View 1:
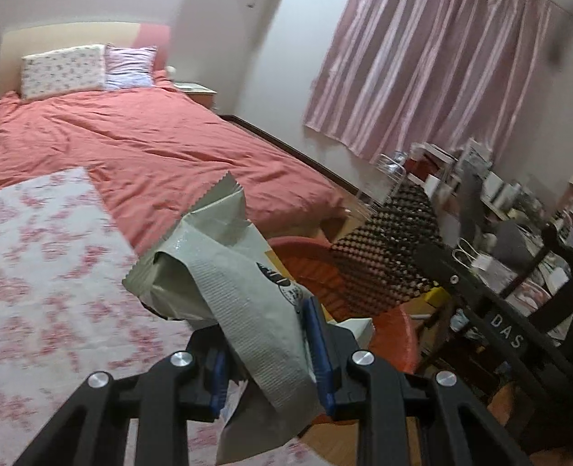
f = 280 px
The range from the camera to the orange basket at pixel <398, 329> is 372 mm.
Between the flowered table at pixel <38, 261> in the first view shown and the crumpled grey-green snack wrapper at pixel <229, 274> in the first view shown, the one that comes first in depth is the crumpled grey-green snack wrapper.
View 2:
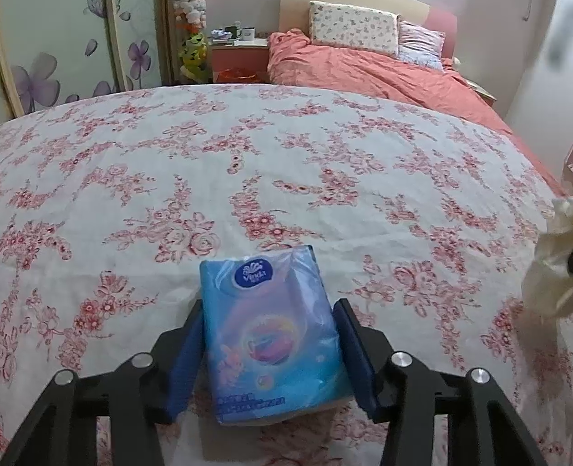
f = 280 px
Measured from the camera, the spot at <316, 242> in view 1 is 438 mm away.
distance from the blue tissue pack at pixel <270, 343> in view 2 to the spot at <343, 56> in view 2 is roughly 1774 mm
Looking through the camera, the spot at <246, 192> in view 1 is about 974 mm away.
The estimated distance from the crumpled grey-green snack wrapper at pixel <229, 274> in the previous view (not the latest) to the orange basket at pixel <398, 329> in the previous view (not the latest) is 357 mm.
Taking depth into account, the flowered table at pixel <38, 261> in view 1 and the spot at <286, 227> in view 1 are 858 mm apart.
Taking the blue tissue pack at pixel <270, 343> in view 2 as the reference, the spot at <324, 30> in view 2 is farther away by 1453 mm.
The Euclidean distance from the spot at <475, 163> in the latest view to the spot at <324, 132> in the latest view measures 183 mm.
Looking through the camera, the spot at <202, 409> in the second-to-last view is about 60 mm away.
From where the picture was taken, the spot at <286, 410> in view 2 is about 79 mm away.
